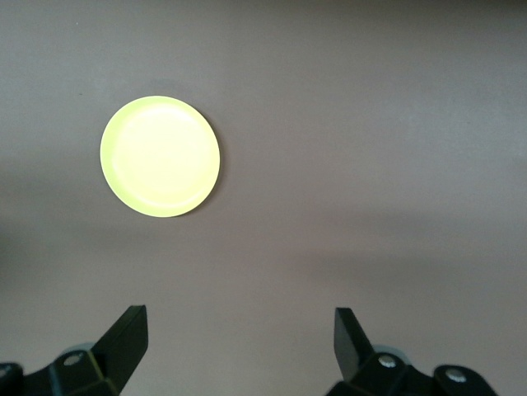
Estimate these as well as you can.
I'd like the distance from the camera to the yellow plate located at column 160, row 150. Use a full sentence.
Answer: Looking through the camera, the yellow plate located at column 160, row 150 is about 50.0 centimetres away.
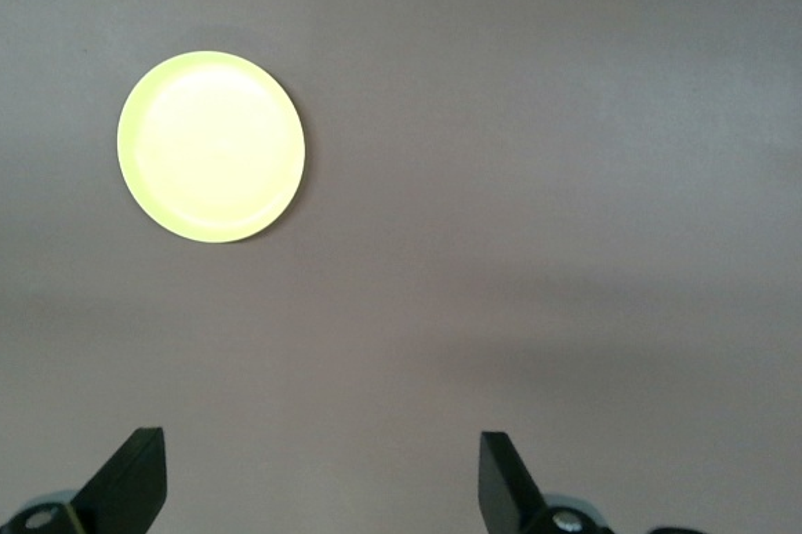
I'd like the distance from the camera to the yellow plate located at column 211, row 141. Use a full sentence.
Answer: Looking through the camera, the yellow plate located at column 211, row 141 is about 53.6 centimetres away.
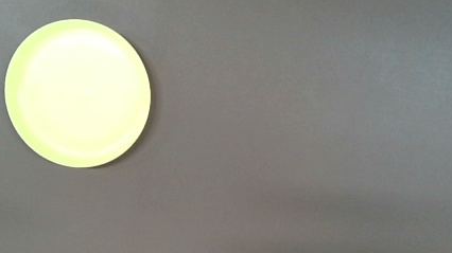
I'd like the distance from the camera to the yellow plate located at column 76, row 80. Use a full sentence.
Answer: Looking through the camera, the yellow plate located at column 76, row 80 is about 52.8 centimetres away.
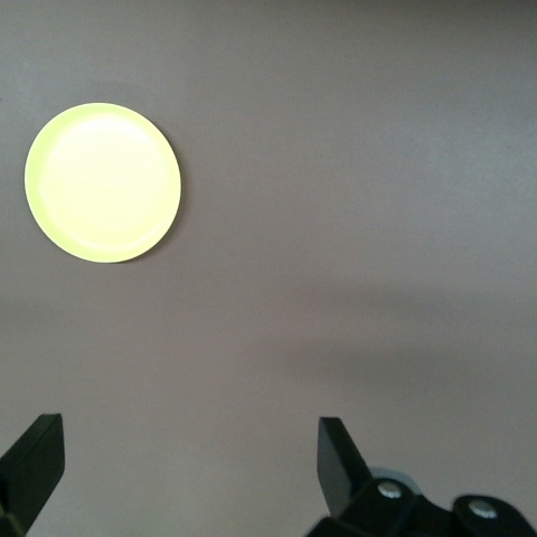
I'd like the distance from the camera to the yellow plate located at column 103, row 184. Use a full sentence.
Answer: Looking through the camera, the yellow plate located at column 103, row 184 is about 52.2 centimetres away.
